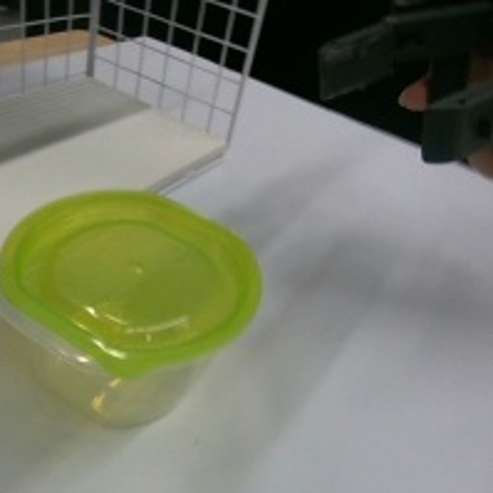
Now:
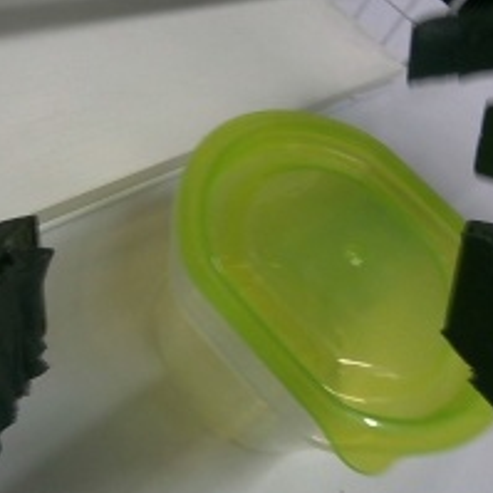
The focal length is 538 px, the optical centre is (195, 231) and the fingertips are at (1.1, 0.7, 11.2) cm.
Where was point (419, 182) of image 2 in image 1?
[188, 208]
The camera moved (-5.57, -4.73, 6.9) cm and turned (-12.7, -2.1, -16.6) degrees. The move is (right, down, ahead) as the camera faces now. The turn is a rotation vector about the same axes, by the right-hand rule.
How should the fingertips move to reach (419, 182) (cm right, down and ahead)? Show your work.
In image 1: (188, 208)
Lens distortion: small
Without the rotation = (188, 208) rotated by (12.7, 2.1, 16.6) degrees = (232, 89)
Parallax in x = 232 - 419 = -187 px
Pixels from centre = 232 - 195 = 37 px
Depth = (focal length * move right - pixels from centre * move ahead) / parallax = (538 * (-5.57) - 37 * 6.9) / (-187) = (-2996.66 - 255.3) / (-187) = -3251.96 / (-187) = 17.4 cm
Right of the camera = (x - centre x) * depth / focal length = (419 - 195) * 17.4 / 538 = 7.2 cm
Down from the camera = (y - centre y) * depth / focal length = (182 - 231) * 17.4 / 538 = -1.6 cm
Offset = (right, down, depth) - fingertips = (7.2, -1.6, 17.4) - (1.1, 0.7, 11.2) = (6.1, -2.3, 6.2) cm
Between the fingers? no
